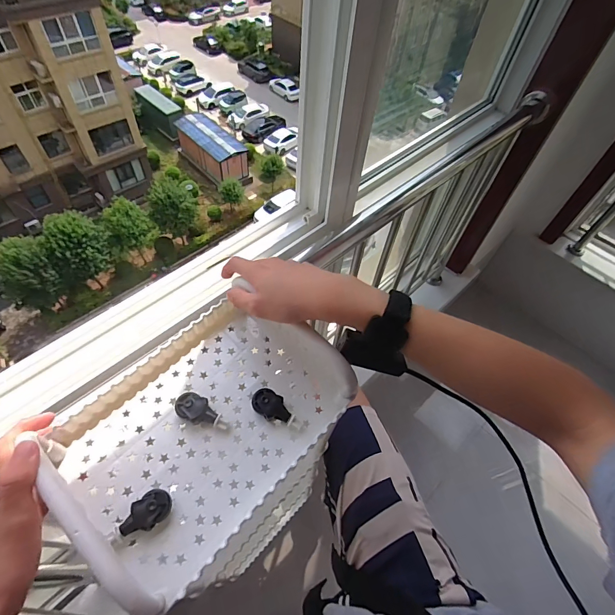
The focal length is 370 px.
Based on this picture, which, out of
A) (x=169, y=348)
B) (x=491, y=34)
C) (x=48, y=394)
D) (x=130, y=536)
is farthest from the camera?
(x=491, y=34)

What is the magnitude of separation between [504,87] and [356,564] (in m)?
1.191

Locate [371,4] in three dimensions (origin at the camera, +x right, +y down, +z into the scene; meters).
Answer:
(0.074, -0.352, 0.432)

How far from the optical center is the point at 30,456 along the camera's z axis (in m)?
0.287

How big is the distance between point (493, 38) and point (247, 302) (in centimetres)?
111.3

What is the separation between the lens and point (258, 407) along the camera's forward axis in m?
0.408

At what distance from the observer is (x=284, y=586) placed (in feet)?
4.214

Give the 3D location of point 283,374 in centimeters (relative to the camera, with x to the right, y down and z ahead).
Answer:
(-2.9, 8.1, 45.1)

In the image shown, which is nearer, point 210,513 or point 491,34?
point 210,513

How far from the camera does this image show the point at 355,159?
0.620 m

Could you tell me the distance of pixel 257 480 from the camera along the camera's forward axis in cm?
38.6

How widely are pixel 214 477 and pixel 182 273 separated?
357 mm

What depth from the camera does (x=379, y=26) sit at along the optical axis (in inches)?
18.43

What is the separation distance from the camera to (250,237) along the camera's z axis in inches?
27.07

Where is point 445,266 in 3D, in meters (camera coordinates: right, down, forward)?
(0.553, -0.164, 1.489)

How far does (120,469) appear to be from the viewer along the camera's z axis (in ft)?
1.243

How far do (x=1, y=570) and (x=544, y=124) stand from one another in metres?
1.374

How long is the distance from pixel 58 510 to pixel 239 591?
126.8cm

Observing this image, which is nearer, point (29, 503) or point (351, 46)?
point (29, 503)

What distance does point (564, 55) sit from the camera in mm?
925

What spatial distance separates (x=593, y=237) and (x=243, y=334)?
188.3 cm

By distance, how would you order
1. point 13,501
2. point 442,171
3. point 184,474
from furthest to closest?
point 442,171, point 184,474, point 13,501
